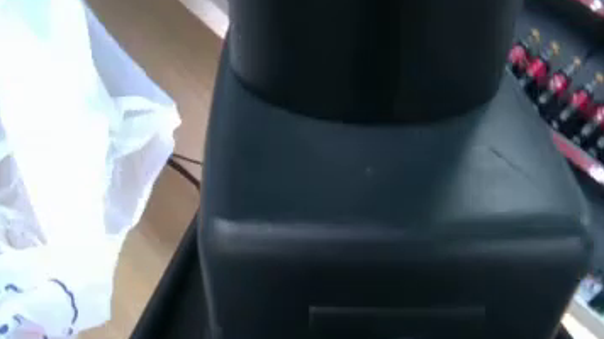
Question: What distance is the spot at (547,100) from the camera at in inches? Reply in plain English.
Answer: Close to 65.9in.

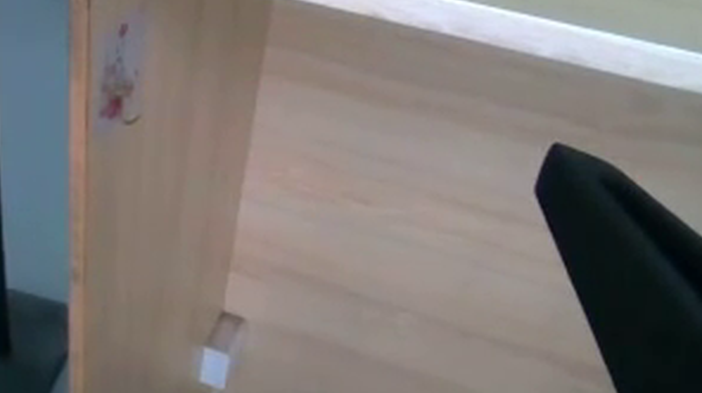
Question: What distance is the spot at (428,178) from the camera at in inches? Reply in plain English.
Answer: Close to 35.8in.

